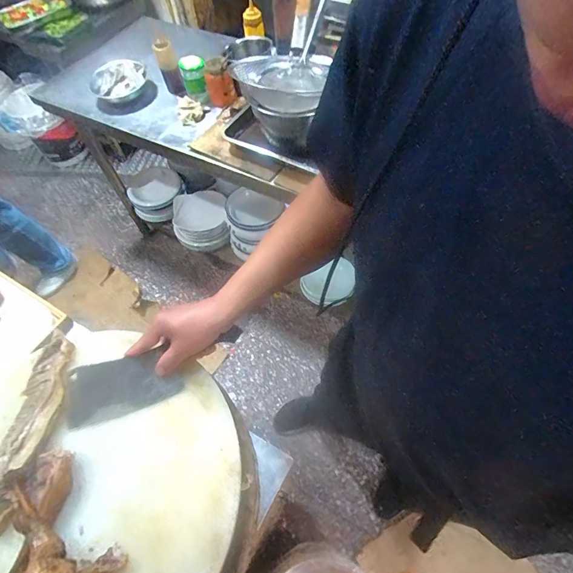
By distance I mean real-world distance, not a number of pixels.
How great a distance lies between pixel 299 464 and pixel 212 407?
860 millimetres

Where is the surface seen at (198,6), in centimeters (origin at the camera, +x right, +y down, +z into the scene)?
(-43.6, -139.6, 183.8)

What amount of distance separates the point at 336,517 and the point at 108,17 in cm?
215.2

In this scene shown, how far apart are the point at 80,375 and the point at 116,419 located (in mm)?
86

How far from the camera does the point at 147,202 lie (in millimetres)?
1522

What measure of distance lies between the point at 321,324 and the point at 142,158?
1.29m

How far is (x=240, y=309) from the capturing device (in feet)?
1.72

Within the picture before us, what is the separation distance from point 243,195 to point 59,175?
95.9 centimetres

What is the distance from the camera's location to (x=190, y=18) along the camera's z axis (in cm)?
180.9

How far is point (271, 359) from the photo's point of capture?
1.49 m

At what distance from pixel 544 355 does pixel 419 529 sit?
0.31m

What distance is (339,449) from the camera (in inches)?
51.79

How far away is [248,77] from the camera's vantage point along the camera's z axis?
3.001 ft

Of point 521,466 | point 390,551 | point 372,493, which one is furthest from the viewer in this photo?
point 372,493

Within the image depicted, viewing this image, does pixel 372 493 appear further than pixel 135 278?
No

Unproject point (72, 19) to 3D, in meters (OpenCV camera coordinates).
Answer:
(-0.920, -1.152, 1.589)

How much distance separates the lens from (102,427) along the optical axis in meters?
0.55

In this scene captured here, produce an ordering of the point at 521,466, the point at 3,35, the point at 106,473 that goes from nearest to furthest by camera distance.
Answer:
the point at 521,466 → the point at 106,473 → the point at 3,35

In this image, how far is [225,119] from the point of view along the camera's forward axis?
1056 mm

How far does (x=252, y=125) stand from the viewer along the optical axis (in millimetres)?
997

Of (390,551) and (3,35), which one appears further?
(3,35)

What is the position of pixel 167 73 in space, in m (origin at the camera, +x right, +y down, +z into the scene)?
(-0.360, -0.644, 1.116)

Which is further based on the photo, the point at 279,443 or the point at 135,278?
the point at 135,278
